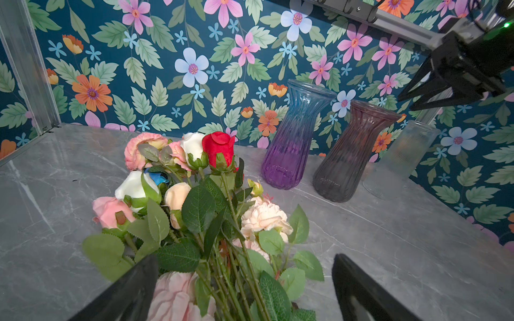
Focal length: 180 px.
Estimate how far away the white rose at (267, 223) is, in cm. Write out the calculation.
Actual span ~ 7.1 cm
Opposite edges: (244, 213), (289, 234)
Span in the image = sqrt((289 - 244)**2 + (234 - 213)**2) = 50 px
Distance = focal length * actual span / span in the image = 180 * 7.1 / 50 = 25.6 cm
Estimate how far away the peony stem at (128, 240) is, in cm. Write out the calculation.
Actual span ~ 3.0 cm
Opposite edges: (125, 233), (136, 253)
Span in the image = sqrt((136 - 125)**2 + (253 - 233)**2) = 23 px
Distance = focal length * actual span / span in the image = 180 * 3.0 / 23 = 23.5 cm
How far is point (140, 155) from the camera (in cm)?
29.2
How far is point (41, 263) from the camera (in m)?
0.214
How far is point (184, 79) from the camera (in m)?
0.492
